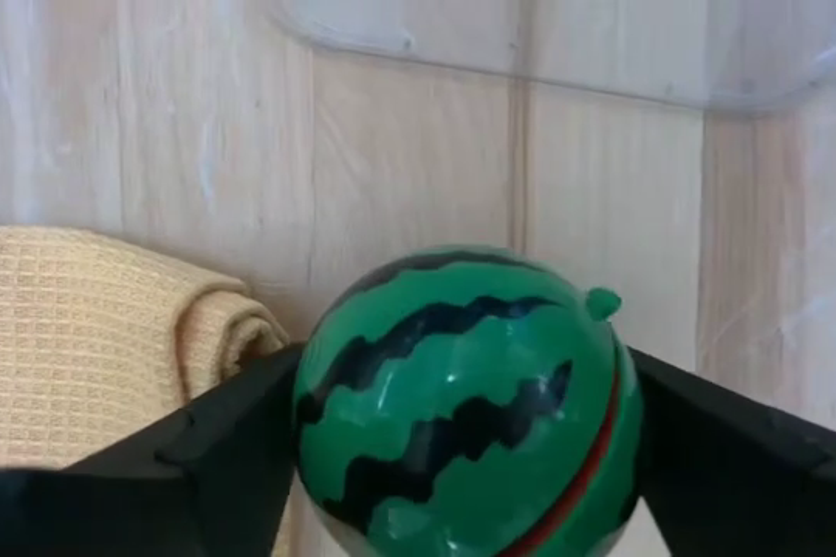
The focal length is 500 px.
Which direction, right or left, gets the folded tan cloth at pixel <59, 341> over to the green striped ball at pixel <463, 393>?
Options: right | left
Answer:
right
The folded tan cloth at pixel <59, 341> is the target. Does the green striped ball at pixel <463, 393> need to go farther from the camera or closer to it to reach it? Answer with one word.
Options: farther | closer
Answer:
farther
